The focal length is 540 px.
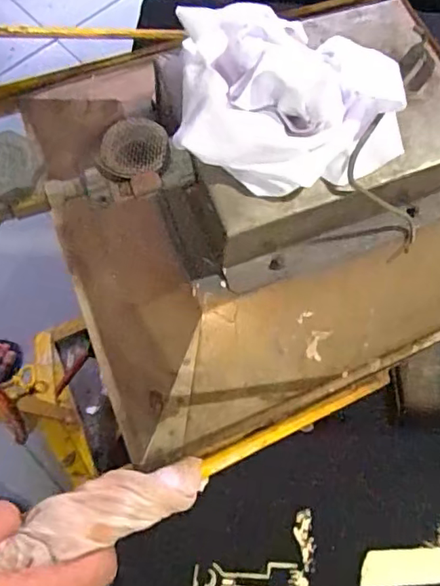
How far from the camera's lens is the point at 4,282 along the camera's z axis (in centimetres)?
131.8

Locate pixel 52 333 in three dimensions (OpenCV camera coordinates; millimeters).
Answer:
(-393, 88, 1333)

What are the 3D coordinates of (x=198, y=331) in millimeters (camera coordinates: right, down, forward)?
(-15, 26, 403)

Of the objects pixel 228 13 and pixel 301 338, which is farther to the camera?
pixel 301 338

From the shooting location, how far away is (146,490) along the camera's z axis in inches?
13.34

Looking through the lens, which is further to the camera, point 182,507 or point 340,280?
point 340,280

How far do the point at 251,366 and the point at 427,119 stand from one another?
22.6cm

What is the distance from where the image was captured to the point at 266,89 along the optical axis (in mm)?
304

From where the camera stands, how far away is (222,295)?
1.311 feet

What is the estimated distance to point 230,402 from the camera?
1.398 ft

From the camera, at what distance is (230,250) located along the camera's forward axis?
39.1cm

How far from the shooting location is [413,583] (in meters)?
0.457

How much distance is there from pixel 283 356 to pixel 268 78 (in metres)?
0.218

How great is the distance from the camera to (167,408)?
0.413 metres

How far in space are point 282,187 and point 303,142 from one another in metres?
0.031

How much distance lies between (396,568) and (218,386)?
8.43 inches

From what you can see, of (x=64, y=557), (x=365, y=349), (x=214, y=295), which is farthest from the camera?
(x=365, y=349)

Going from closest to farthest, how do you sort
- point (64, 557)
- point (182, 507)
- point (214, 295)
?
point (64, 557)
point (182, 507)
point (214, 295)

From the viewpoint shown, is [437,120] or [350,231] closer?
[437,120]

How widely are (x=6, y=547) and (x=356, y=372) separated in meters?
0.267

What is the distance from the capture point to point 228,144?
0.320 meters

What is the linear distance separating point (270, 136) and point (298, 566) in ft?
1.132

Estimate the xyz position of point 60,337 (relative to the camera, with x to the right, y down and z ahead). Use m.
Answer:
(-0.376, 0.096, 1.333)
